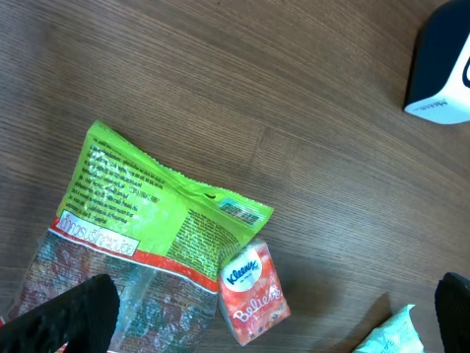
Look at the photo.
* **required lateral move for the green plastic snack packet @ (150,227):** Left.
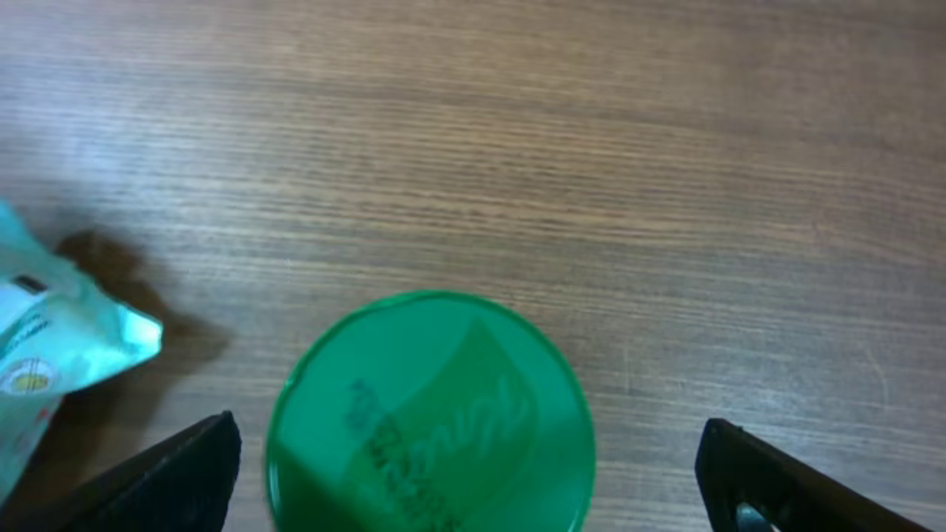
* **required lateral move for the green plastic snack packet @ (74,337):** Left.
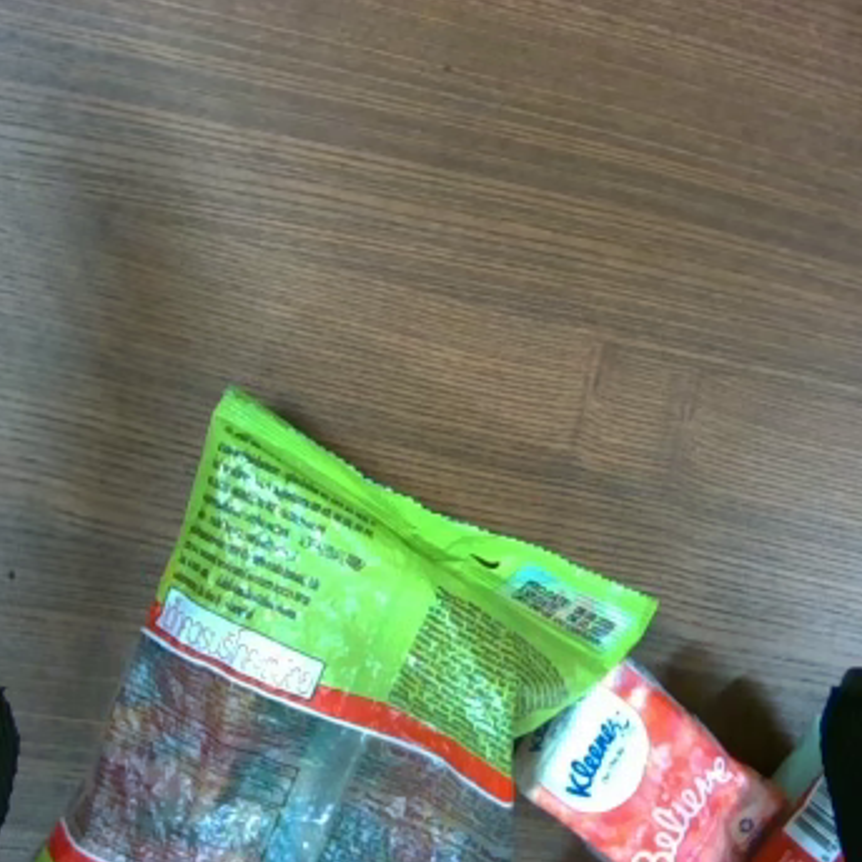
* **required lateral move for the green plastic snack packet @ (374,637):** Left.
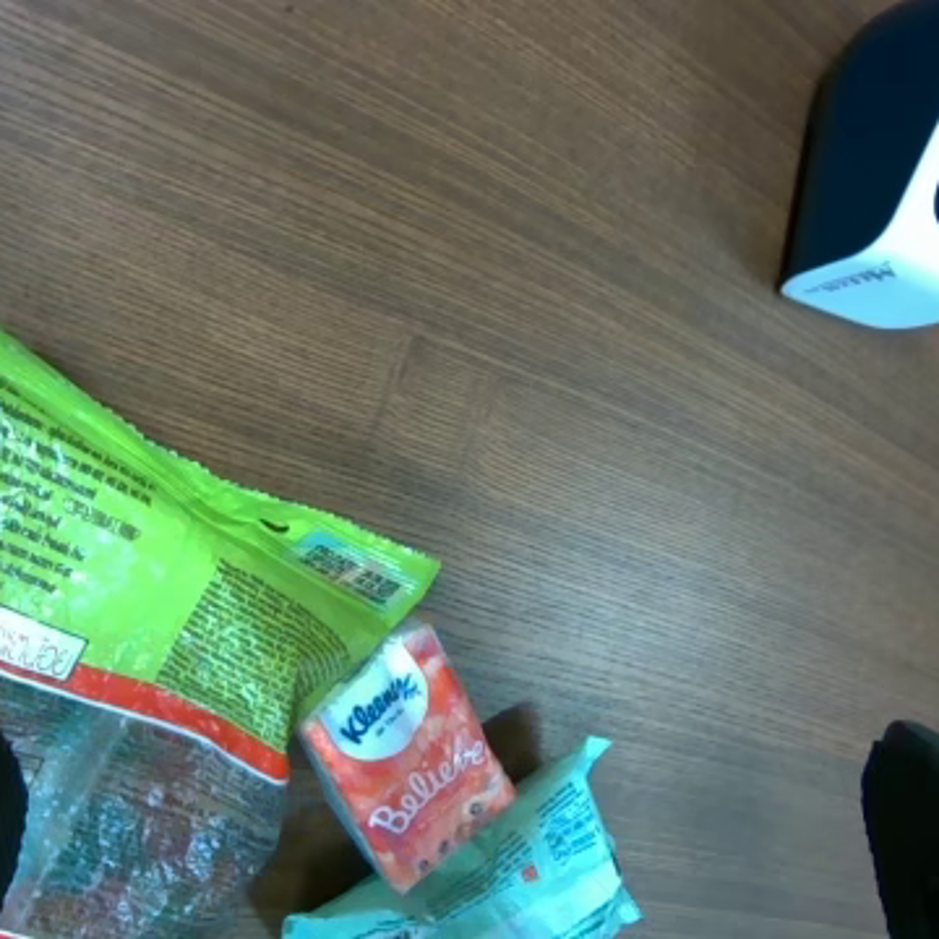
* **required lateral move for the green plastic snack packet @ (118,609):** Left.
